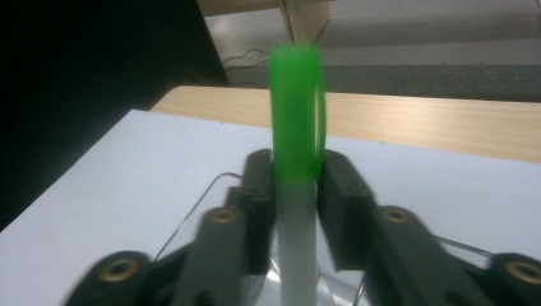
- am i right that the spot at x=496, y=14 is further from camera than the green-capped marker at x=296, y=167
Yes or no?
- Yes.
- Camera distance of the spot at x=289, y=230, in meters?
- 0.091m.
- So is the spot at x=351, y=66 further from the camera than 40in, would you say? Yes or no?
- Yes.
